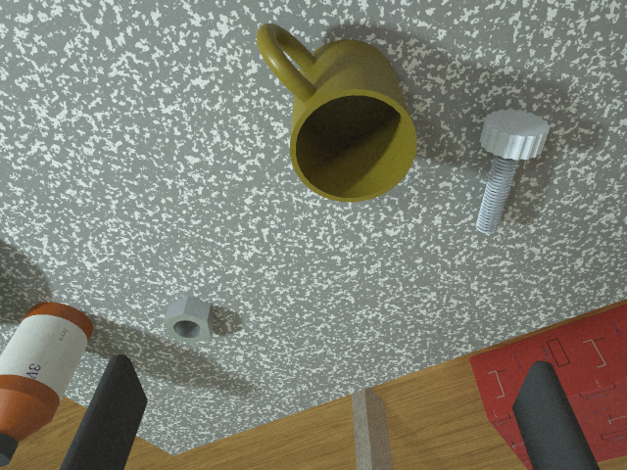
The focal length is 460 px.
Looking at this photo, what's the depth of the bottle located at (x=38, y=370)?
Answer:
0.374 metres
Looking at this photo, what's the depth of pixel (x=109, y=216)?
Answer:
0.360 metres
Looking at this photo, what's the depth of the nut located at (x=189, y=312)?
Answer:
0.405 metres
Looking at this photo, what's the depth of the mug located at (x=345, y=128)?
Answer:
0.307 metres
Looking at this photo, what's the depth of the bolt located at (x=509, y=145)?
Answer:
0.279 metres
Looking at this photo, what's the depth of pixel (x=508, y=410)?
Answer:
1.552 metres
